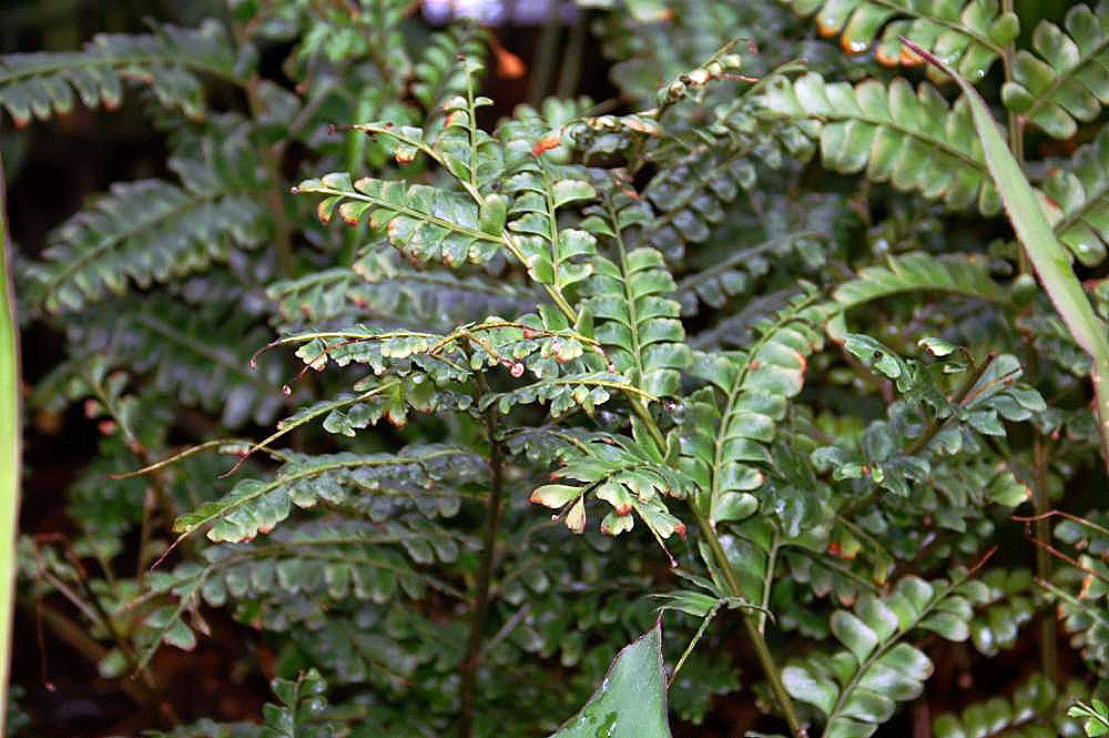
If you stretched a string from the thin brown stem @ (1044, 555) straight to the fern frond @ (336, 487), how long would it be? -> About 30.3 cm, straight-line.
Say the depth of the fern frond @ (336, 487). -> About 62.4 cm from the camera.
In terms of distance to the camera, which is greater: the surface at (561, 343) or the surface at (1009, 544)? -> I think the surface at (1009, 544).
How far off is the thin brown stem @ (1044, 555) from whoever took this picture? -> 73.0 cm or so.
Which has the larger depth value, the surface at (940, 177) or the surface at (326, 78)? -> The surface at (326, 78) is further away.
